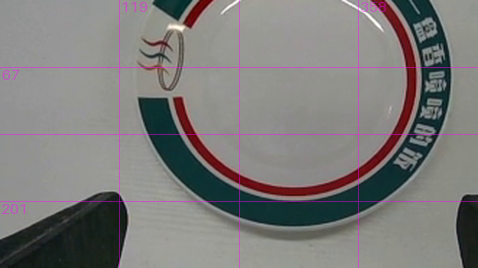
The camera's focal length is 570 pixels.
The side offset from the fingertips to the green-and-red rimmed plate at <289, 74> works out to 10 millimetres left.
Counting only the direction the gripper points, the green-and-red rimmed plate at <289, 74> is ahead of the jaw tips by 189 millimetres.
